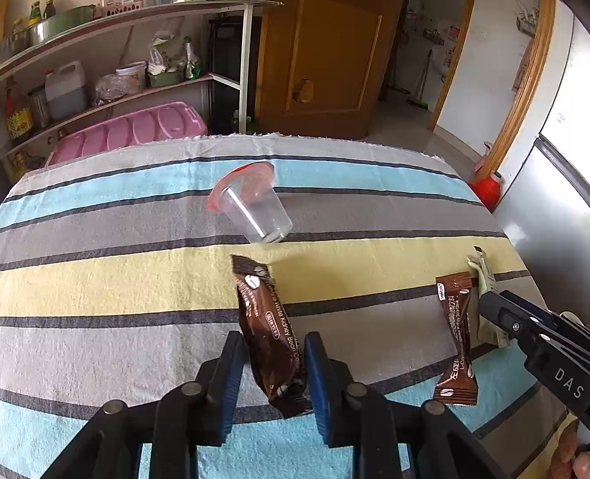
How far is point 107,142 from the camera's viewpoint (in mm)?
609

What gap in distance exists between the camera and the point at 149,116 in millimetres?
737

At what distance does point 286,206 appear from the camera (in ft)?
0.640

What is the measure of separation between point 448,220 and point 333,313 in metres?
0.164

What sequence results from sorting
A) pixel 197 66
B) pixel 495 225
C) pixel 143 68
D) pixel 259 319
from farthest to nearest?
1. pixel 197 66
2. pixel 143 68
3. pixel 495 225
4. pixel 259 319

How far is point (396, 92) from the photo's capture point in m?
2.557

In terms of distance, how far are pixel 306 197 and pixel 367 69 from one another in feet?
4.459

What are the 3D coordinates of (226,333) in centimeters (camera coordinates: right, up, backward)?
(-3.4, -4.6, -12.2)

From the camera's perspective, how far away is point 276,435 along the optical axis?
0.092 metres

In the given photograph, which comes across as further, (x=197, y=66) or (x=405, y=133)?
(x=405, y=133)

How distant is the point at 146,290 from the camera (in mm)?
130

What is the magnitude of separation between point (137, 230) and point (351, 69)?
1.349 m

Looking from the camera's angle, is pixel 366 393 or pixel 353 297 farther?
pixel 353 297

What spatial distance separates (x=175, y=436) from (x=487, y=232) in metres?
0.306

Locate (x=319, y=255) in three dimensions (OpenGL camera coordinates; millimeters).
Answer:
(16, -10, -167)

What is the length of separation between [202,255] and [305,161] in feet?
0.461

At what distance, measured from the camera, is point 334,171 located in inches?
9.51

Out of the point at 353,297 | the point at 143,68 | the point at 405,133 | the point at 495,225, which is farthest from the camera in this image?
the point at 405,133

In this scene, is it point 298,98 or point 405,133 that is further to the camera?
point 405,133

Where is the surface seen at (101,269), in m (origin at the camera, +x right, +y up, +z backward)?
(-0.121, -0.015, -0.133)

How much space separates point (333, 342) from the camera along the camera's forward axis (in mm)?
128

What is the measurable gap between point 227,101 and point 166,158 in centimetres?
93.4

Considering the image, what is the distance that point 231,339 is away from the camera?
0.344 ft
